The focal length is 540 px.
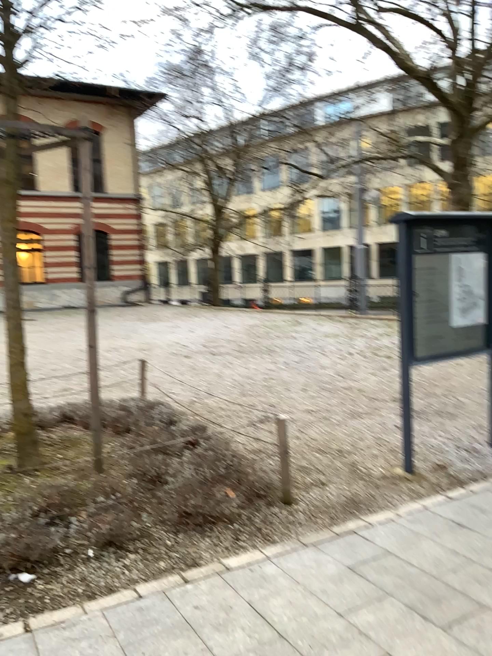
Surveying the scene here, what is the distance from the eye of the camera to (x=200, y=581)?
2.70 m

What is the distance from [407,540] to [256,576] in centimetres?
92

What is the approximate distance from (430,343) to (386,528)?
1561 millimetres

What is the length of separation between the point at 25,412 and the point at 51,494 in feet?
2.97

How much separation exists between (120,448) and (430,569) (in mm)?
2367

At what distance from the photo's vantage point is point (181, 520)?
337cm

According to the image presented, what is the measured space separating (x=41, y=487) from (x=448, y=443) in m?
3.29

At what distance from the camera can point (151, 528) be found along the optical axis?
3172 mm

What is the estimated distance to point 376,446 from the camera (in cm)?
473

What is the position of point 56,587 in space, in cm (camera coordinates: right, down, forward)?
(-92, 130, 266)

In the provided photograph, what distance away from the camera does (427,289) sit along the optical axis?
4.19 meters

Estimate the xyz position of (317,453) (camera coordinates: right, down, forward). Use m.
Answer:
(0.62, 1.14, 4.65)

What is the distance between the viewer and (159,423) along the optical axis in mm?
4723

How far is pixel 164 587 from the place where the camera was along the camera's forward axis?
2664 mm

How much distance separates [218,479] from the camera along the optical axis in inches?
150

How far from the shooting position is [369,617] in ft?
7.77

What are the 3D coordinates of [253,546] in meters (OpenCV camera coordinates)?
(0.05, 1.27, 3.07)
